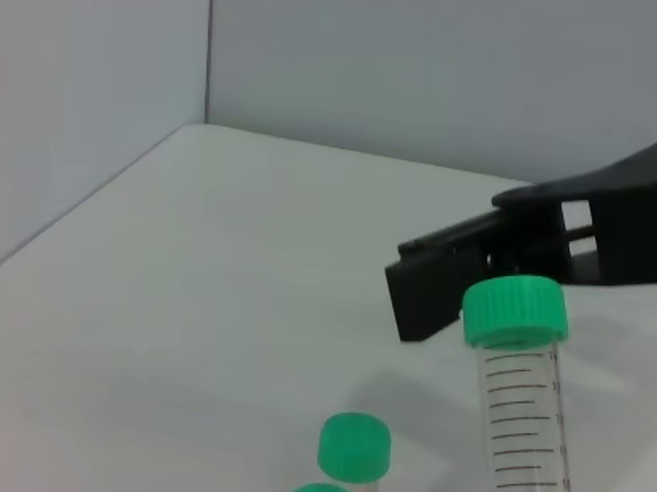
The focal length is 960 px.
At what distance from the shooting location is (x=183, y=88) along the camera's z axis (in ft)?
2.560

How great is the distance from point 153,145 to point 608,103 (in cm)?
35.6

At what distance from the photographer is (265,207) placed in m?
0.690

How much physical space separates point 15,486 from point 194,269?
21.3 cm

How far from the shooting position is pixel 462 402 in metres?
0.503

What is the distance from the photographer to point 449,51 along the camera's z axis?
77.1 centimetres

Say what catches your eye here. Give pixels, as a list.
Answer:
- held tube (526,489)

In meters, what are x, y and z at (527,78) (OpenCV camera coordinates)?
(0.156, -0.131, 0.768)

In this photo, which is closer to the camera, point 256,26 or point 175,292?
point 175,292

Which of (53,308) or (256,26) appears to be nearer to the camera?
(53,308)

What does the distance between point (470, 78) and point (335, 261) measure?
232mm

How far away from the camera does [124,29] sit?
0.653 metres

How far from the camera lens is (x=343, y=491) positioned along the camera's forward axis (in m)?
0.255

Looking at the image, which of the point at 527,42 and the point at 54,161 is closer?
the point at 54,161

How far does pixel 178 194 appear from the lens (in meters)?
0.692

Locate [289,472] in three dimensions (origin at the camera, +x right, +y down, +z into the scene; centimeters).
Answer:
(-1.8, 10.3, 43.7)

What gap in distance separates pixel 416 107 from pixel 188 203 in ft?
0.732

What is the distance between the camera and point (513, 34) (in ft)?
2.479
